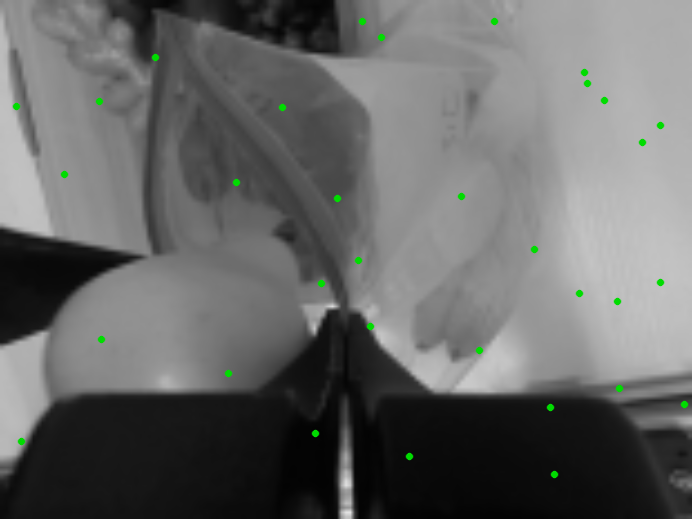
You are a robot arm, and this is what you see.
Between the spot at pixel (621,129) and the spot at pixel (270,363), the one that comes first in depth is the spot at pixel (270,363).
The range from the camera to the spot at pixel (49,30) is 361mm.
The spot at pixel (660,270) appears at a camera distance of 323mm.
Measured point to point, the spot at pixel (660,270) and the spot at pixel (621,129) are 113mm apart.
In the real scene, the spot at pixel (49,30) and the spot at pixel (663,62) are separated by 491mm, point to point.
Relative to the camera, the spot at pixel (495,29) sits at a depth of 329mm.
